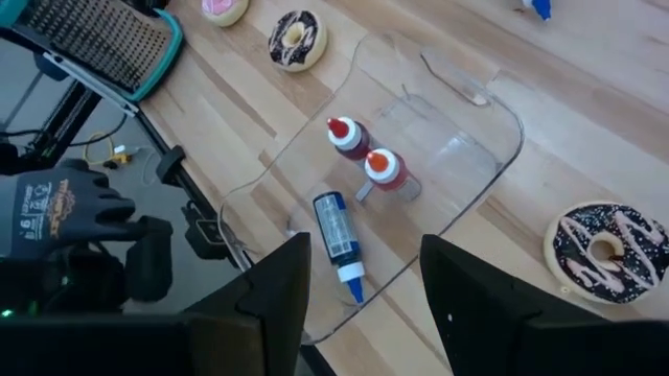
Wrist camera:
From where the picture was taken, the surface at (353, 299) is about 0.38 m away.
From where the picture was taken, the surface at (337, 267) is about 0.39 m away.
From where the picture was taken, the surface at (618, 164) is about 0.30 m away.
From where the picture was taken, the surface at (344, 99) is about 0.43 m away.
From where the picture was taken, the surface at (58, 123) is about 0.66 m away.
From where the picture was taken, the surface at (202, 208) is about 0.50 m away.
